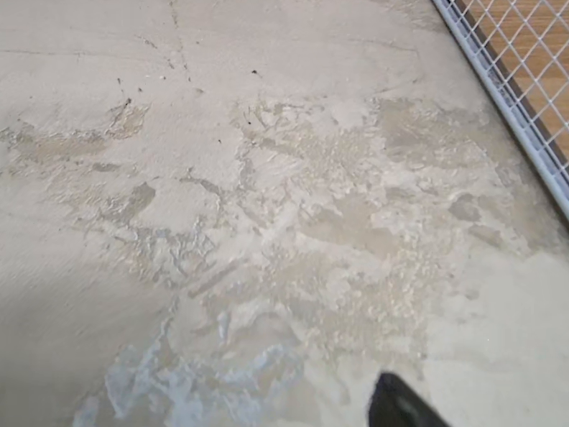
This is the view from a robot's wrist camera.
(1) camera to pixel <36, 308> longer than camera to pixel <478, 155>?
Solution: No
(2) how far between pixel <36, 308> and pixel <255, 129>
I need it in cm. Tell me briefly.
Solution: Estimated: 12.5 centimeters.
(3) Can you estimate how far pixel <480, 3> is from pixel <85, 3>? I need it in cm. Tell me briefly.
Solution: ~23.0 centimeters
